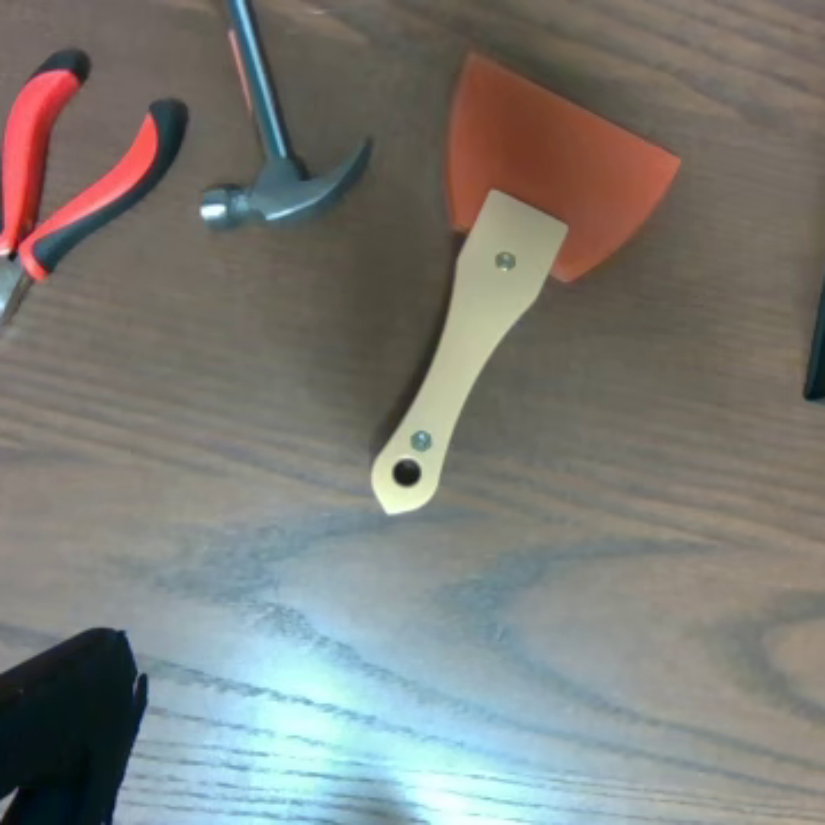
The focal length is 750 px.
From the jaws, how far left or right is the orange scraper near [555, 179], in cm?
right 2.1 centimetres
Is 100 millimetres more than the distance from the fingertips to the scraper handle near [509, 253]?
no
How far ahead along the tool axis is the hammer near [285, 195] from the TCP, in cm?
about 21.5 centimetres
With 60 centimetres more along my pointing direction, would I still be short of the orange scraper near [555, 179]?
no
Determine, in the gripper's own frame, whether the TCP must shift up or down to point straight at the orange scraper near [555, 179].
up
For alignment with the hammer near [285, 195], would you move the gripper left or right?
left
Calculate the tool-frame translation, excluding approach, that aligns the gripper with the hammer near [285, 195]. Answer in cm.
left 8.2 centimetres, up 2.3 centimetres
